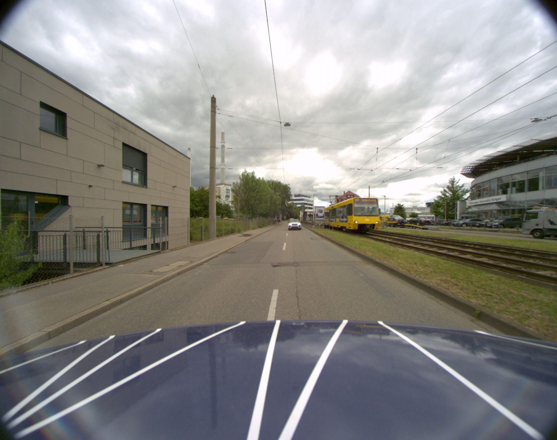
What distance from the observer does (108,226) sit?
10510mm

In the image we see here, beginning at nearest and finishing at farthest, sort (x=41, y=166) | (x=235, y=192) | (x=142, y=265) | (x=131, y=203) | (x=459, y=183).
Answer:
(x=142, y=265)
(x=41, y=166)
(x=131, y=203)
(x=235, y=192)
(x=459, y=183)

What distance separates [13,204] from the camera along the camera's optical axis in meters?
9.32

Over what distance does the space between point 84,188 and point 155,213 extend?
17.7 feet

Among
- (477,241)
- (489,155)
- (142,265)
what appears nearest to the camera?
(142,265)

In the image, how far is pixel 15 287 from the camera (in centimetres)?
541

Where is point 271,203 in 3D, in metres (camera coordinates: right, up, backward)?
(-1.82, 4.17, -49.66)

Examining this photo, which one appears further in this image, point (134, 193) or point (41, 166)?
point (134, 193)

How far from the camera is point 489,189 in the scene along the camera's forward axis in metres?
36.9

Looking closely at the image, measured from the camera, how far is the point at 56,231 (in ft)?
26.9

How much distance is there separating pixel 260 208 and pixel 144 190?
73.8ft

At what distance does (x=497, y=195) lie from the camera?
34728 millimetres

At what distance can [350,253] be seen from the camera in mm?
8863

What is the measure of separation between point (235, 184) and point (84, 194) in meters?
25.7

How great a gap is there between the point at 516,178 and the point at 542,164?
691cm

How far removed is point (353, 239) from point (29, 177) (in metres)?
17.0

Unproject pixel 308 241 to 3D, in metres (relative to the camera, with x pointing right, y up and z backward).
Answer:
(2.30, -1.66, -15.35)

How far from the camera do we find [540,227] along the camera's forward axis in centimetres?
1685

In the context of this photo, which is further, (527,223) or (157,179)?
(527,223)

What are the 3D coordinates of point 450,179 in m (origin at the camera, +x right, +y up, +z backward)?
(50.58, 11.90, -58.47)

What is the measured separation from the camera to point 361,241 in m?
13.9

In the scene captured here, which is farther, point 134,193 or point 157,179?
point 157,179

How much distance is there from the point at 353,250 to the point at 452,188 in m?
67.5
